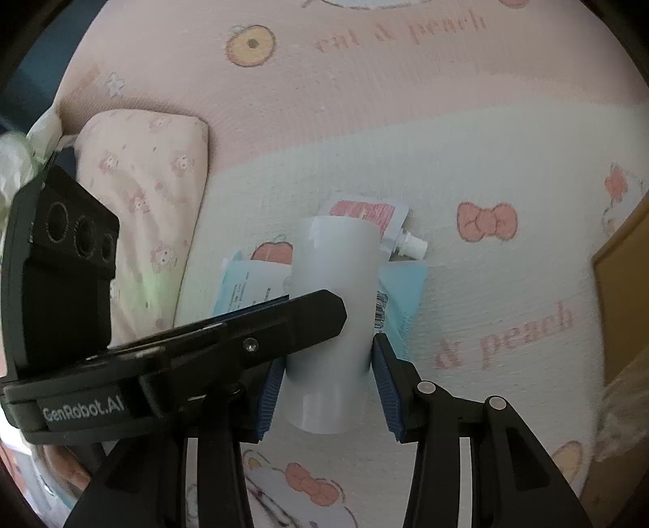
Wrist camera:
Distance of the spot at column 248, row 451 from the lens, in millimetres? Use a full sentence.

From the lens, the spot at column 248, row 451 is about 182 mm away.

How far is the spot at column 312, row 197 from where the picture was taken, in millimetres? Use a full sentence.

The spot at column 312, row 197 lies at roughly 239 mm from the camera.

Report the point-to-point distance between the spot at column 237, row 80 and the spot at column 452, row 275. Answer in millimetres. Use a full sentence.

The distance of the spot at column 237, row 80 from the spot at column 452, row 275 is about 341 mm.

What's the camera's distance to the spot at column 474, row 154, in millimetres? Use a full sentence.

From where the picture was taken, the spot at column 474, row 154 is about 175 mm away.

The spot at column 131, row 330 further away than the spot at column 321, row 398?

Yep.

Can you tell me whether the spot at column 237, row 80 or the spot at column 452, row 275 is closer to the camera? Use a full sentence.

Of the two, the spot at column 237, row 80 and the spot at column 452, row 275, the one nearest the camera is the spot at column 452, row 275.

